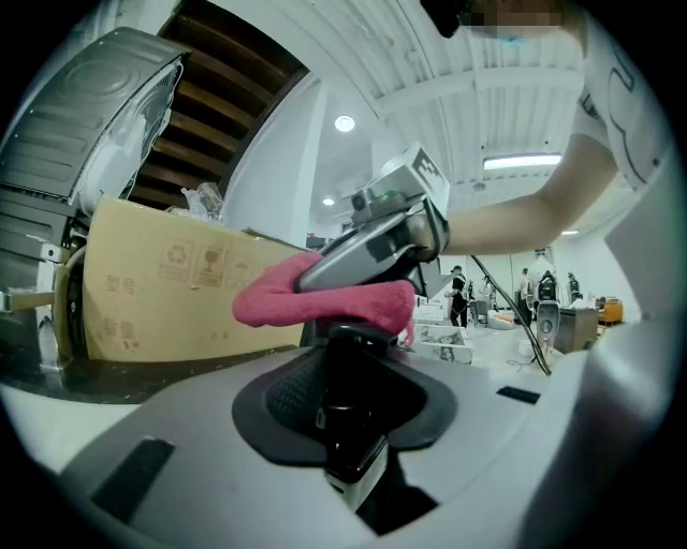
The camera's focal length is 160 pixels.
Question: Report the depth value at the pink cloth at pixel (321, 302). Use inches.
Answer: 3.8 inches.

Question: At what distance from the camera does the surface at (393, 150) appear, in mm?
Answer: It's roughly 1415 millimeters from the lens.

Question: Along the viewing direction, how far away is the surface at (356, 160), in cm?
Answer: It's 230.6 centimeters away.

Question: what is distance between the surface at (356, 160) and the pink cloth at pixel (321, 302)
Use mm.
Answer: That's roughly 2837 millimeters.

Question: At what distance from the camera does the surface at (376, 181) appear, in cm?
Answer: Somewhere near 15.5 centimeters.

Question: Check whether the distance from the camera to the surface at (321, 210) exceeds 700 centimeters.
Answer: no

